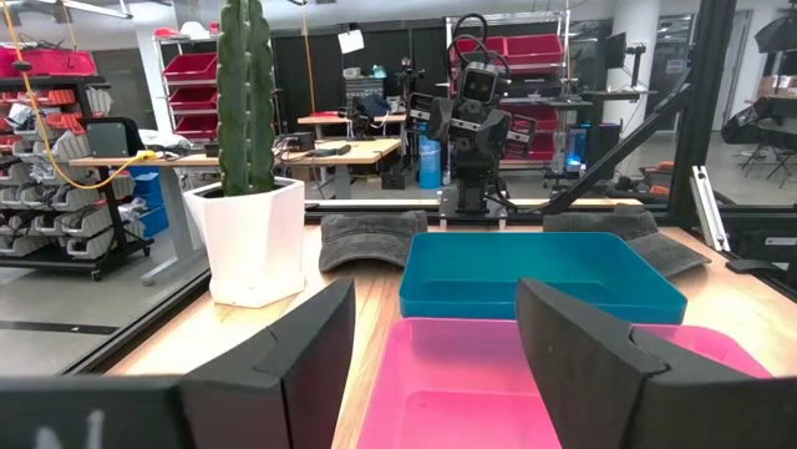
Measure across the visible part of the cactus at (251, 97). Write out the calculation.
Actual size ≈ 5.9 cm
Opposite edges: (218, 97), (270, 97)
Size in the image = 270 − 218 = 52 px
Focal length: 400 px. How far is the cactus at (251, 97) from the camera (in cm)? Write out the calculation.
Distance = focal length × actual size ÷ size in the image = 400 × 5.9 ÷ 52 = 45.4 cm
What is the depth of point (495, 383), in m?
0.350
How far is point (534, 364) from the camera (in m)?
0.094
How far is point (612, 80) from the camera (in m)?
3.520
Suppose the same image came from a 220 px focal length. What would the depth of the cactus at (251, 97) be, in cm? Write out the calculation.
Distance = focal length × actual size ÷ size in the image = 220 × 5.9 ÷ 52 = 25.0 cm
